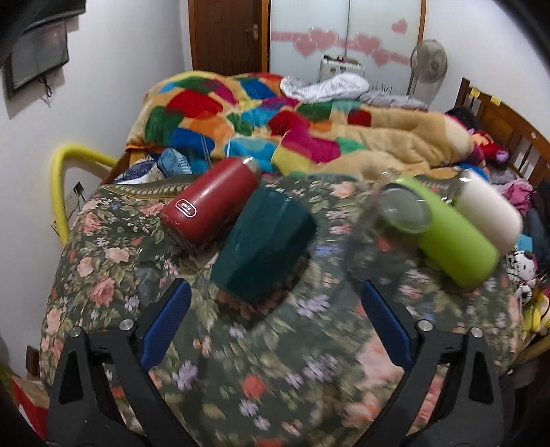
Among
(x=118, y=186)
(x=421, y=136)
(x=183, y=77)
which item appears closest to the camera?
(x=118, y=186)

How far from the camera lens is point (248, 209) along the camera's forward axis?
173 mm

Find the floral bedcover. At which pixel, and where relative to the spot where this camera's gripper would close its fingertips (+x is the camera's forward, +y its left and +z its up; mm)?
[103, 261], offset (105, 258, -26)

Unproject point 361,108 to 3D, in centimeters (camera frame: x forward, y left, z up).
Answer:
(60.2, -29.0, 38.4)

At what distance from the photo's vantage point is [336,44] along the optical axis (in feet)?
4.422

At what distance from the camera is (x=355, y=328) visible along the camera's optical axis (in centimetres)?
16.4

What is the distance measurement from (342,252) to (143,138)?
66.5 cm

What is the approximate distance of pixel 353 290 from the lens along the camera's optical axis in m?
0.188

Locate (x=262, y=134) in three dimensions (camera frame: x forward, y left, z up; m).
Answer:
(0.590, 0.039, 0.259)

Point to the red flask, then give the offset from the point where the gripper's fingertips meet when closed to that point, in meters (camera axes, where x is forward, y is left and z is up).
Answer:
(210, 203), offset (0.066, 0.062, 0.052)

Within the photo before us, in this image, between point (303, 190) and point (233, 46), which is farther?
point (233, 46)

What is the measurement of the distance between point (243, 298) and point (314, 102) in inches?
28.78

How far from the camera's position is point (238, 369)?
0.473ft

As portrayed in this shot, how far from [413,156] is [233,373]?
24.72 inches

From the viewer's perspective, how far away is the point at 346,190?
0.270 meters

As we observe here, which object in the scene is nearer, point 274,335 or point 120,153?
point 274,335

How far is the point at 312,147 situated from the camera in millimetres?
472

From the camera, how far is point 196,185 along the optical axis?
20.1 centimetres

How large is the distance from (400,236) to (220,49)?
106.34 inches

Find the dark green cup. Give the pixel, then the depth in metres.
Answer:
[265,244], 0.152 metres
